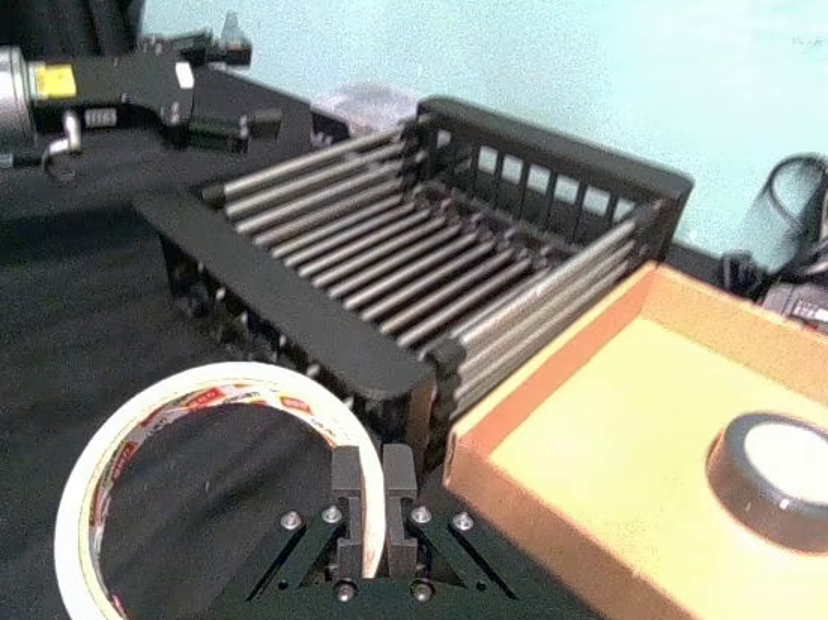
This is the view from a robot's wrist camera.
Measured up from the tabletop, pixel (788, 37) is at 162 millimetres.
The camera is 245 millimetres above the tabletop.
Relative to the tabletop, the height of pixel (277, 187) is 63 millimetres.
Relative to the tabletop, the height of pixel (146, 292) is 0 millimetres.
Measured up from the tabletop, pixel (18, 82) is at 141 millimetres.
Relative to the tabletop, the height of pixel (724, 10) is 172 millimetres.
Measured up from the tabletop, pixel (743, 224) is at 35 millimetres.
